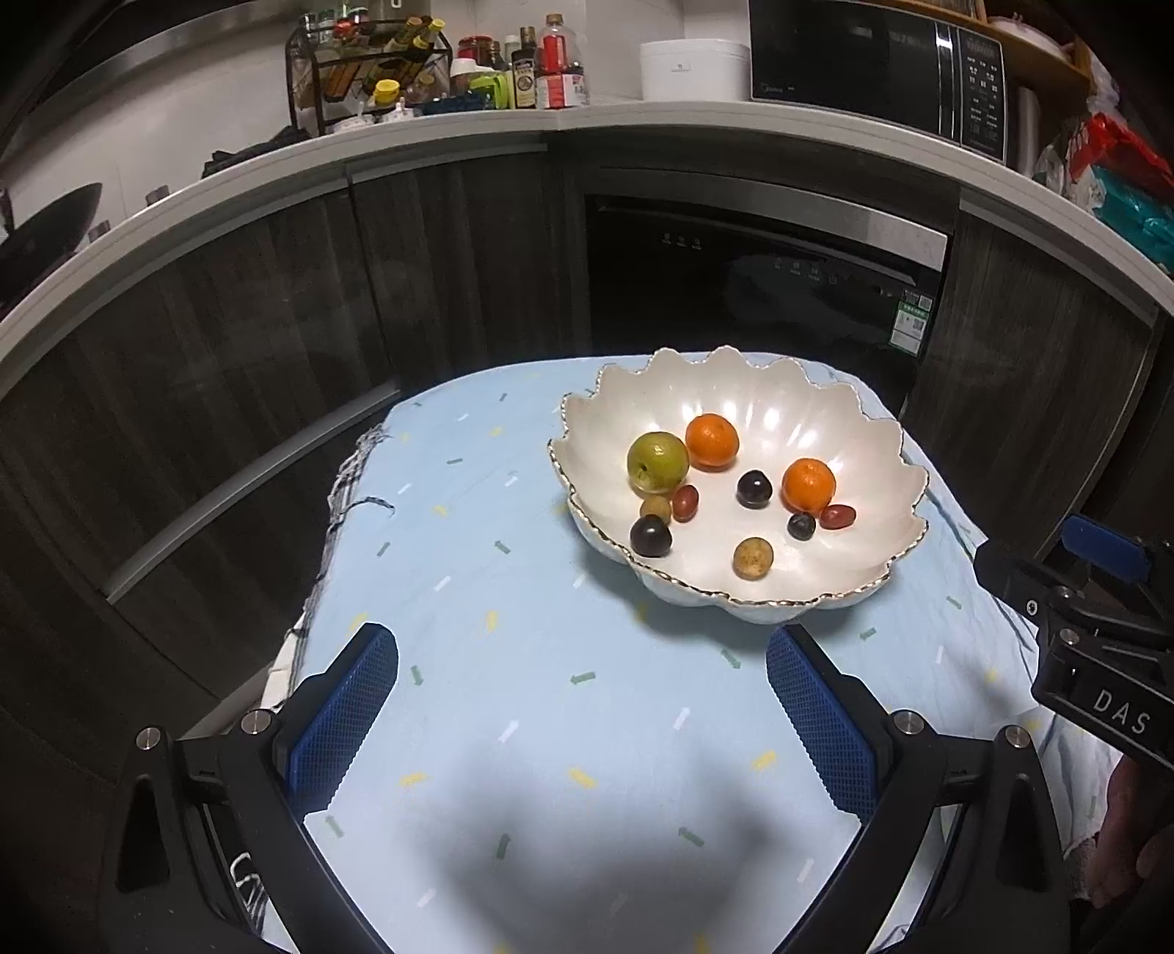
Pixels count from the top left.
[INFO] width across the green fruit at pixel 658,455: 47 millimeters
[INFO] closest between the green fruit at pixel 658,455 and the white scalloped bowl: The green fruit
